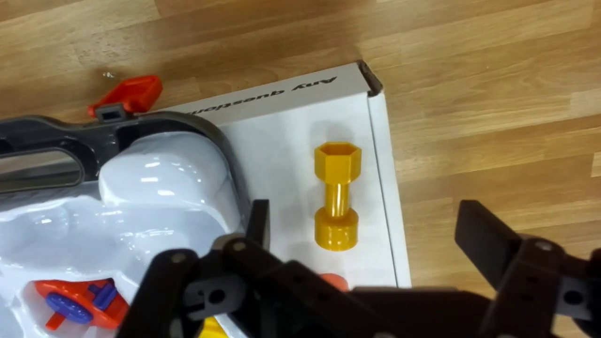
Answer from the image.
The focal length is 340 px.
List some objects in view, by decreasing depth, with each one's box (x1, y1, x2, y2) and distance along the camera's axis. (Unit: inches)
red and blue toy: [34, 279, 129, 330], 9.5 in
white cardboard box: [165, 61, 410, 288], 8.9 in
yellow plastic part: [315, 142, 362, 251], 8.1 in
black and white plastic case: [0, 112, 251, 338], 8.0 in
red plastic latch: [88, 76, 163, 118], 7.8 in

